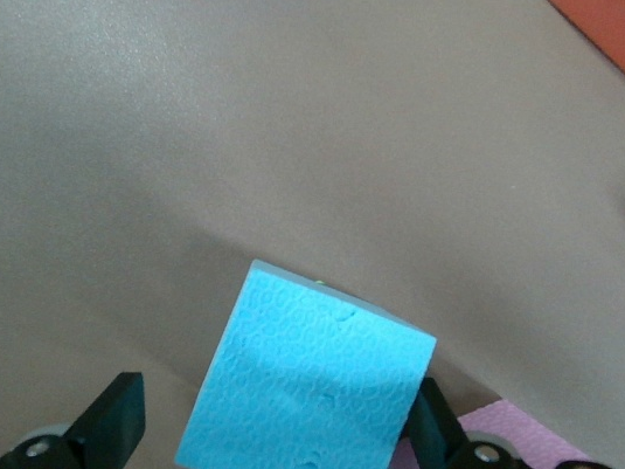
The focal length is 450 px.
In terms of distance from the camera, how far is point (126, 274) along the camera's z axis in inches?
7.13

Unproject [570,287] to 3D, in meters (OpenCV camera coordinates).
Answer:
(0.116, 0.024, 0.204)

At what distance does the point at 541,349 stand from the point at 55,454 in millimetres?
189

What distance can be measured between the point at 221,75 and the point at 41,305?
4.62 inches

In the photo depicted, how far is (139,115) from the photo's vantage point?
18.2 cm

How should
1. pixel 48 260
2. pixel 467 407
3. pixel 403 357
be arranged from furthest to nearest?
pixel 467 407
pixel 48 260
pixel 403 357

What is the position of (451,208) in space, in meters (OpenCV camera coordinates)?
(0.060, -0.011, 0.198)

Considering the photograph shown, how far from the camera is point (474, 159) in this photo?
199 mm

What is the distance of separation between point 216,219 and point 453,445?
119mm

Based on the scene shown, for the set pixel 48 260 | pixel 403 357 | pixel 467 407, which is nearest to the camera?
pixel 403 357

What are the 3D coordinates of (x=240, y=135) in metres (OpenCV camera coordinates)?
(-0.030, -0.041, 0.187)

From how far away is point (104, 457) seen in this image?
12.1 centimetres

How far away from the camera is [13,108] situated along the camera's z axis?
0.18 metres

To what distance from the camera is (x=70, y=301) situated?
178 mm

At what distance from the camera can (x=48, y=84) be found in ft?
0.58

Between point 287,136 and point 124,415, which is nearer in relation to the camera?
point 124,415

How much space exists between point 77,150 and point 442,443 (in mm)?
167

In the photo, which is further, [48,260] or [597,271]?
[597,271]

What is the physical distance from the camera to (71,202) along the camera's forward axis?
0.18 metres

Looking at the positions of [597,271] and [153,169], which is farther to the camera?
[597,271]

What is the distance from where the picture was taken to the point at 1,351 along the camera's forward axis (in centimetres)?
17.5

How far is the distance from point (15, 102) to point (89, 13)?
4.6 cm

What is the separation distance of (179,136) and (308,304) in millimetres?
98
